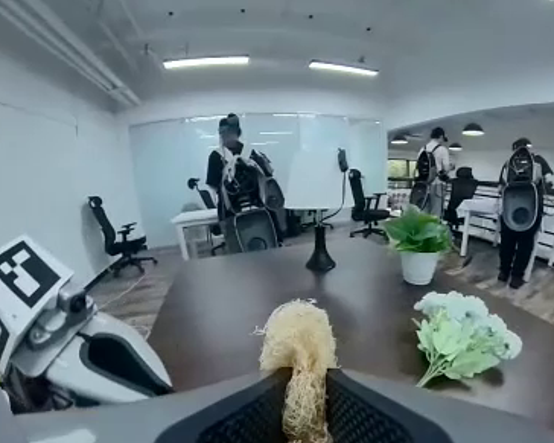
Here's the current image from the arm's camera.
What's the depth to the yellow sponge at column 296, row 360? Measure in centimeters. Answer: Roughly 9 centimeters from the viewpoint.
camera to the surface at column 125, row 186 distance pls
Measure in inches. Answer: Roughly 153 inches from the viewpoint.
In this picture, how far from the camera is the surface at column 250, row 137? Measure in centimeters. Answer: Looks like 412 centimeters.
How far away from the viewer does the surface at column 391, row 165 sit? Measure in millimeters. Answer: Close to 4554 millimeters.
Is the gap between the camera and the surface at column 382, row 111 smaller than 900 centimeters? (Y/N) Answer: Y
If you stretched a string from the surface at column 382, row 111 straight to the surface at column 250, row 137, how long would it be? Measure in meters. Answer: roughly 2.75 meters
